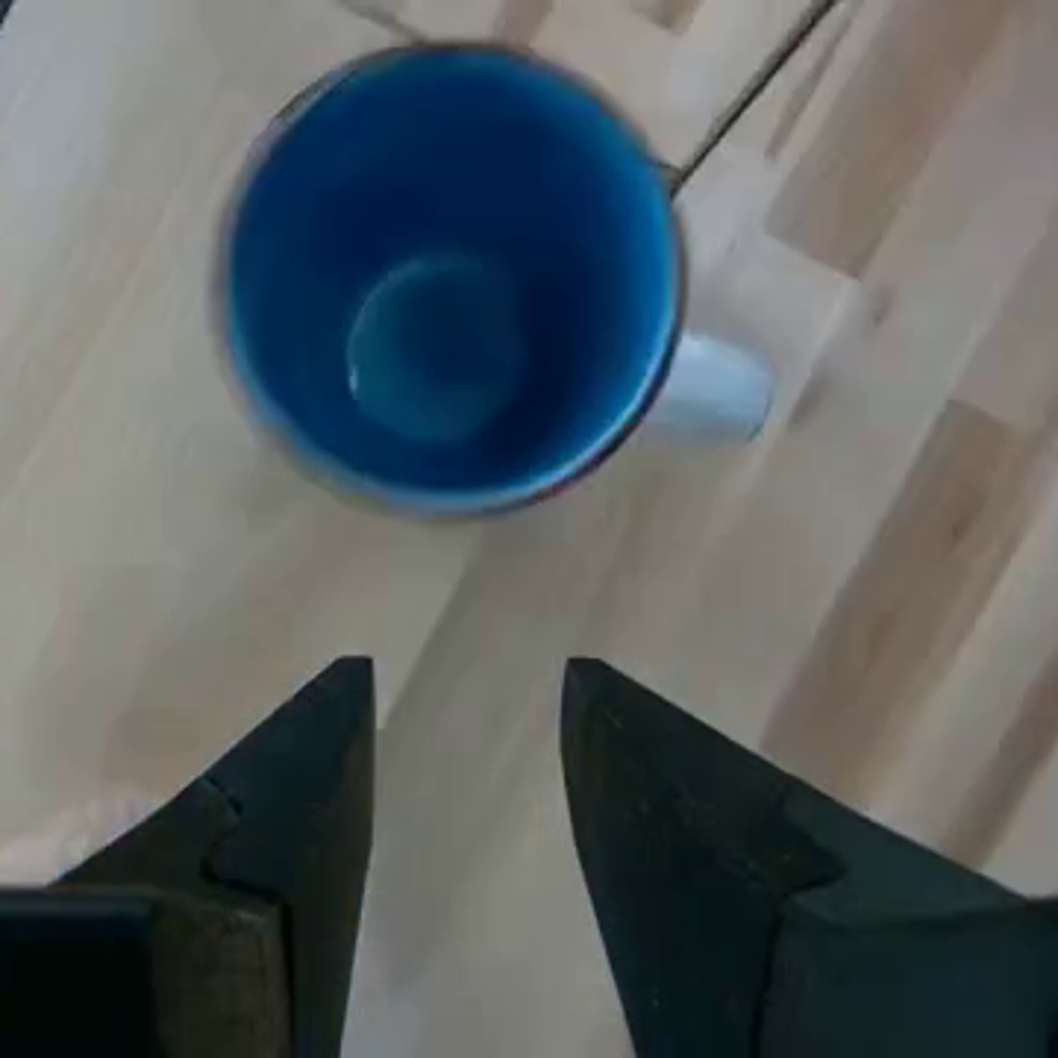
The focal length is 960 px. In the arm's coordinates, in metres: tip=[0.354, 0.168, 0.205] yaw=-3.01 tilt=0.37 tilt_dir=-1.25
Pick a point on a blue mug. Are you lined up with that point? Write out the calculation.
Blue mug: pixel (448, 280)
Where the gripper would land: (474, 601)
Gap right in the picture: about -0.007 m
Gap up in the picture: about 0.094 m
Picture right, in the arm's axes = (cos(yaw), sin(yaw)) = (cos(-3.01), sin(-3.01)) = (-0.991, -0.131)
Picture up, in the arm's axes = (-sin(yaw), cos(yaw)) = (0.131, -0.991)
Move = gap right * picture right + gap up * picture up = -0.007 * (-0.991, -0.131) + 0.094 * (0.131, -0.991) = (0.019, -0.092) m
Target = tip + move = (0.354, 0.168) + (0.019, -0.092) = (0.373, 0.076) m
Distance to move = sqrt(0.019^2 + (-0.092)^2) = 0.094 m
Lined up (within 0.02 m)? 0.094 >= 0.02, so no
